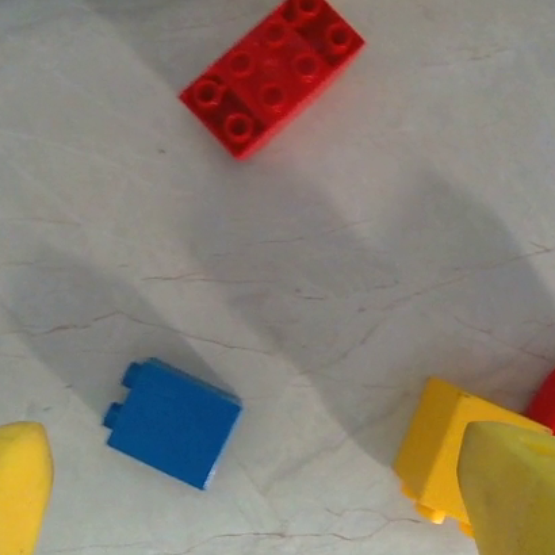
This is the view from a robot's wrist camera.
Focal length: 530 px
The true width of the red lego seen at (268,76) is 3 centimeters.
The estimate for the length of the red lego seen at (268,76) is 6 centimeters.
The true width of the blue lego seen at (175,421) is 4 centimeters.
